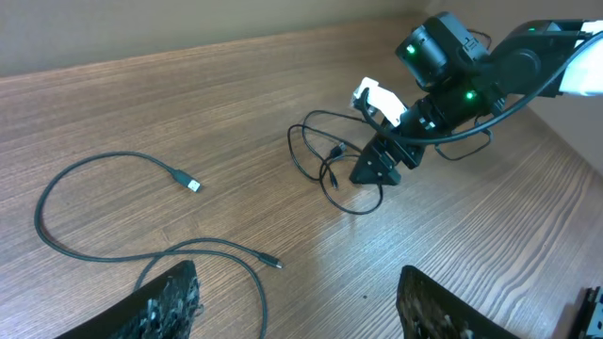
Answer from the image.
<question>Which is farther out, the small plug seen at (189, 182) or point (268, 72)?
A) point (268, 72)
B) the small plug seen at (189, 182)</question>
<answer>A</answer>
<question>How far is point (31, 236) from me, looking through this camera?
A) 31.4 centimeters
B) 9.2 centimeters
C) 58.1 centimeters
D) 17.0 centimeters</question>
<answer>A</answer>
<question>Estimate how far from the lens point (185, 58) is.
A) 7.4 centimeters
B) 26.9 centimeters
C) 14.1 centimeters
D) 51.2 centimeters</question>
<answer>D</answer>
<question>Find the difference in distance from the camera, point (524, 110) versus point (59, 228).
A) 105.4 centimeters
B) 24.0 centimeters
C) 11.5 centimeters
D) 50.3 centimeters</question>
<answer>D</answer>
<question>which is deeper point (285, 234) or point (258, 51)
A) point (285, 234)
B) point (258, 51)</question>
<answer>B</answer>
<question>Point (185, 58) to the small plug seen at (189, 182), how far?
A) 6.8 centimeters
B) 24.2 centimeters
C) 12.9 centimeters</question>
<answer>B</answer>
